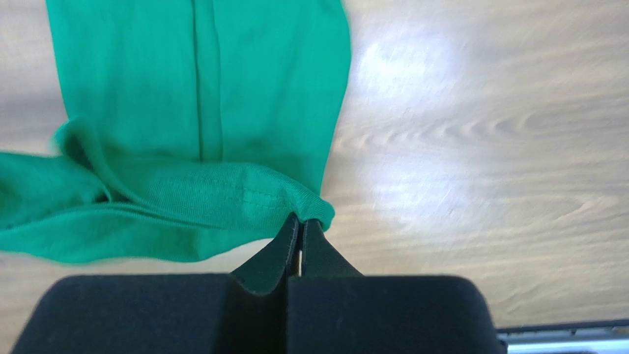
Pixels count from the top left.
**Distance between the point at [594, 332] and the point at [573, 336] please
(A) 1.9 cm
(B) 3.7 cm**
A

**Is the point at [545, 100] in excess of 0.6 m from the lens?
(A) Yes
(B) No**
B

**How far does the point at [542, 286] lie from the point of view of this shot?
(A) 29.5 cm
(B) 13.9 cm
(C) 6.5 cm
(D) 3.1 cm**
A

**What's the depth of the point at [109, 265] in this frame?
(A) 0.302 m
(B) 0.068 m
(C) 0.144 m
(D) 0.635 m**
A

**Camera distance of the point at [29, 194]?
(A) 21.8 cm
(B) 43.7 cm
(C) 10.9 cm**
A

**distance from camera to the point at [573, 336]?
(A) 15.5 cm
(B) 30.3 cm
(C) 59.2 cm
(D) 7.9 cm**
B

